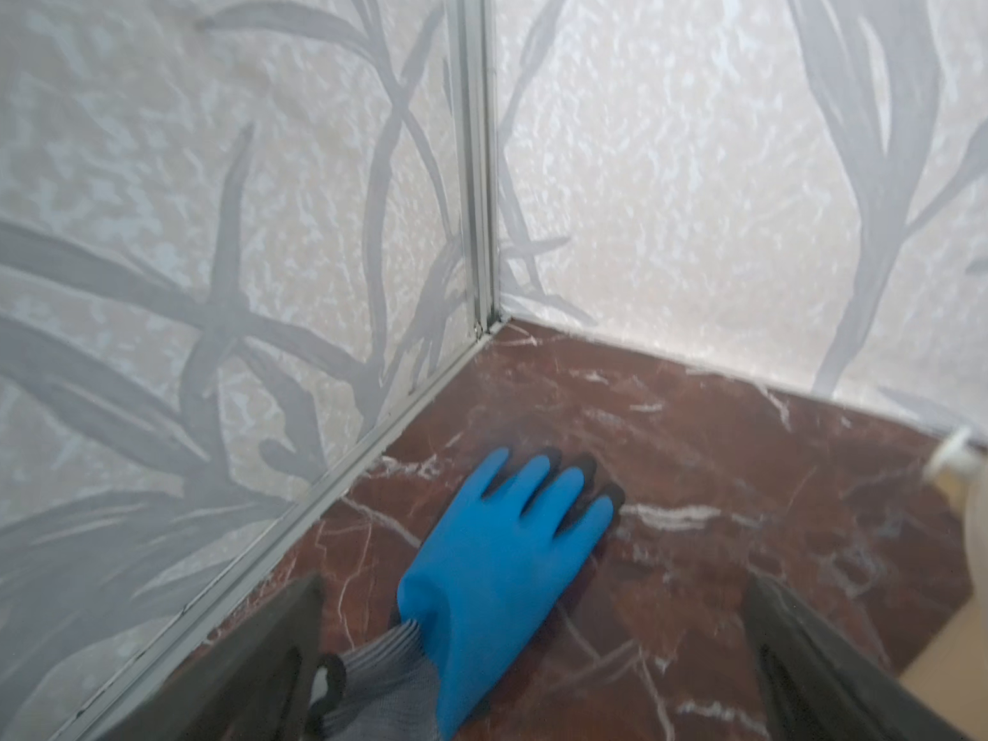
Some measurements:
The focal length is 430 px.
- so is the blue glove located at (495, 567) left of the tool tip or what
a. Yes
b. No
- a.
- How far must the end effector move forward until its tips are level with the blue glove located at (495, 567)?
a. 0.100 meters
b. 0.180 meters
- a.
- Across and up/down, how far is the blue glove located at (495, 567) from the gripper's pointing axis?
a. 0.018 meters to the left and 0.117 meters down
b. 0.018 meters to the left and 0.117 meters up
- a.
